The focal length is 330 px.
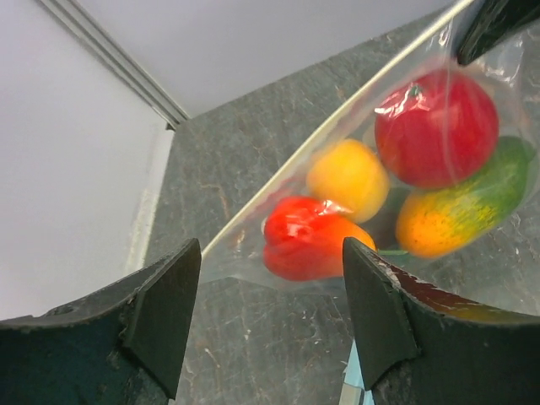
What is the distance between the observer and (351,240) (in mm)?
139

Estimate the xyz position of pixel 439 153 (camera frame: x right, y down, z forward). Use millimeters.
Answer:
(107, -32, 215)

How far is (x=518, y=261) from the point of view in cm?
31.1

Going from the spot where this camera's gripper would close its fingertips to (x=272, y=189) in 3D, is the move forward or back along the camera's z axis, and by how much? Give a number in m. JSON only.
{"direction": "forward", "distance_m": 0.080}

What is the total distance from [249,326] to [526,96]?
0.435m

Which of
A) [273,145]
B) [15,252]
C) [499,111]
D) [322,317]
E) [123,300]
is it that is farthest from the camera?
[273,145]

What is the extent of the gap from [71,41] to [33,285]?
1.405ft

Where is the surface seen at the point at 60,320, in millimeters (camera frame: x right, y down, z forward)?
(-42, 23, 64)

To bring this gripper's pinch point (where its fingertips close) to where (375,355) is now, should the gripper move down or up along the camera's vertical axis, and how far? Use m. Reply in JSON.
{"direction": "down", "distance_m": 0.028}

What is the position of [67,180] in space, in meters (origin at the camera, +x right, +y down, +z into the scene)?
(-0.324, -0.034, 0.508)

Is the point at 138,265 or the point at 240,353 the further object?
the point at 138,265

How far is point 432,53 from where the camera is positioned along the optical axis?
180 mm

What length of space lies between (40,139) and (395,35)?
23.19 inches

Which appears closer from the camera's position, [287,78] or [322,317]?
[322,317]

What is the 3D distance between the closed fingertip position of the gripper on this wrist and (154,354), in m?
0.070

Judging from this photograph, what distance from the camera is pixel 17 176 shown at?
1.460ft

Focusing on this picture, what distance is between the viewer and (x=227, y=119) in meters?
0.659

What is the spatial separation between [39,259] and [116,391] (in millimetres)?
468

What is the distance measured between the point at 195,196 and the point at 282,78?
0.282 metres

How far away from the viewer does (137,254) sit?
1.869 ft

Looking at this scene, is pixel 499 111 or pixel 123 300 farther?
pixel 499 111

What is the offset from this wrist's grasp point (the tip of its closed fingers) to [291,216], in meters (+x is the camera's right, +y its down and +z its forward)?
(0.014, -0.009, 0.082)

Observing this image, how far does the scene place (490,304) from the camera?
0.304m

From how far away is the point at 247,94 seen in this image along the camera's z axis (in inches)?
26.30

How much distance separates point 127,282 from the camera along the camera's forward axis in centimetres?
9.4

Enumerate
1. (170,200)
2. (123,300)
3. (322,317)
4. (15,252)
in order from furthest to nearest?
(170,200) → (15,252) → (322,317) → (123,300)

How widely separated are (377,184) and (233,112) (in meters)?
0.478
